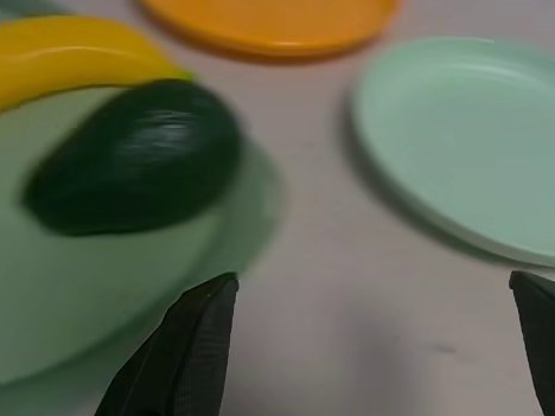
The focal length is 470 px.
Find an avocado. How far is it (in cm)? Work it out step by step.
Position in the image: (142, 155)
Opposite edges: (64, 234), (220, 100)
Apparent span = √((220 − 64)² + (234 − 100)²) = 206 px
Real span ≈ 9.2 cm
Depth = focal length × real span ÷ apparent span = 470 × 9.2 ÷ 206 = 21.0 cm
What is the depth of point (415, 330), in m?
0.209
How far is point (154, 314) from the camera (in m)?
0.191
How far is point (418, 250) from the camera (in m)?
0.236
